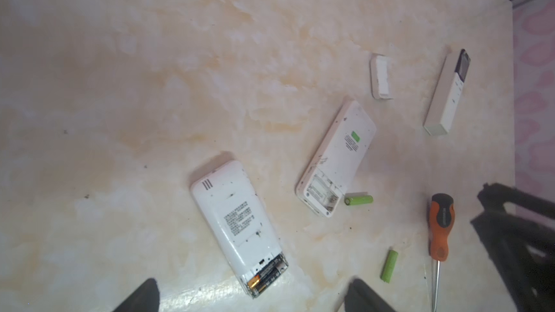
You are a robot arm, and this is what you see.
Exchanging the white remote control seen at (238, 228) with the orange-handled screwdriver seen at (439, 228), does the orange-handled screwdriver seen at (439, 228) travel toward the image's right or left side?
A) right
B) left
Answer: B
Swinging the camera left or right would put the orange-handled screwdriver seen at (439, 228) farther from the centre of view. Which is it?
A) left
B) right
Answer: A
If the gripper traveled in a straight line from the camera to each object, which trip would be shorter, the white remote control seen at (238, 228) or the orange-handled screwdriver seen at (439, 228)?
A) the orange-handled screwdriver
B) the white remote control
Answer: B
